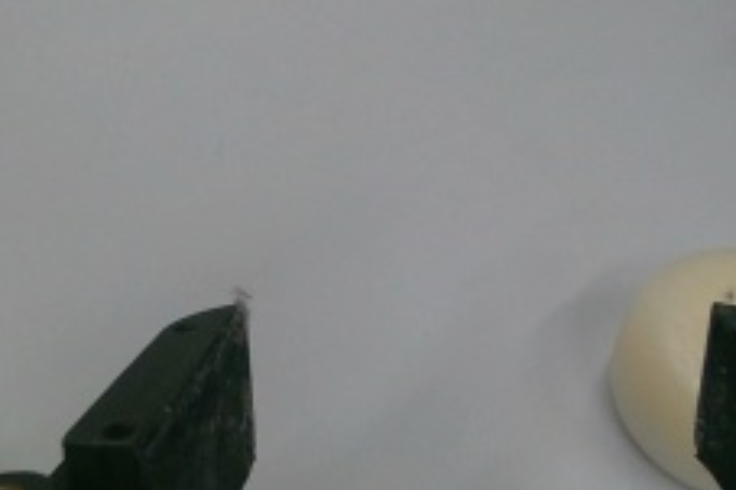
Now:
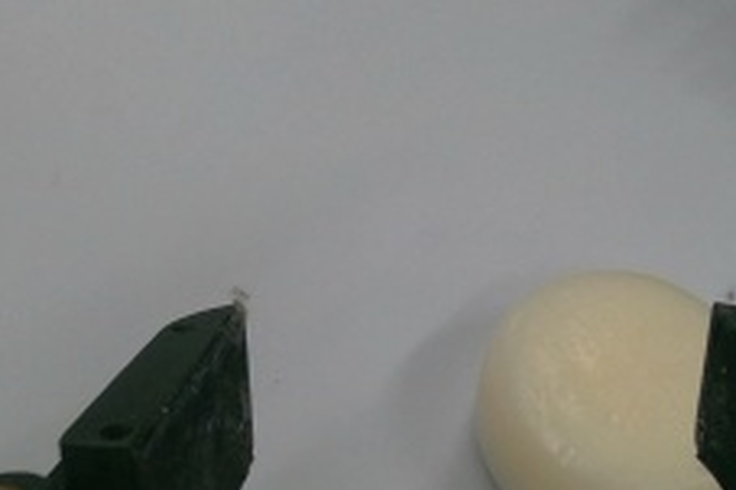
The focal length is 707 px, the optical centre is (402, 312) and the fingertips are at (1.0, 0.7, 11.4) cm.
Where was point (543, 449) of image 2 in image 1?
[676, 405]
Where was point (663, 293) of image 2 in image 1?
out of view
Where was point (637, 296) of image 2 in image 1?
out of view
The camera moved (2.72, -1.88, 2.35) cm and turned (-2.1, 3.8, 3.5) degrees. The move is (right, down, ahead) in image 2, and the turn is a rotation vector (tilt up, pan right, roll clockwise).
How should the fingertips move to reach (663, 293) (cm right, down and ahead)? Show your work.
In image 1: out of view, so can't triangulate
Depth ≈ 17.3 cm
Right of the camera = (x - centre x) * depth / focal length = (663 - 402) * 17.3 / 707 = 6.4 cm
Down from the camera = (y - centre y) * depth / focal length = (293 - 312) * 17.3 / 707 = -0.5 cm
From the fingertips = (right, down, depth) - fingertips = (6.4, -0.5, 17.3) - (1.0, 0.7, 11.4) = (5.4, -1.2, 5.9) cm
Between the fingers? no
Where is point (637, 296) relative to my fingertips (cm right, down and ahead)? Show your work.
In image 1: out of view, so can't triangulate
Depth ≈ 17.1 cm
Right of the camera = (x - centre x) * depth / focal length = (637 - 402) * 17.1 / 707 = 5.7 cm
Down from the camera = (y - centre y) * depth / focal length = (296 - 312) * 17.1 / 707 = -0.4 cm
From the fingertips = (right, down, depth) - fingertips = (5.7, -0.4, 17.1) - (1.0, 0.7, 11.4) = (4.7, -1.1, 5.7) cm
Between the fingers? no
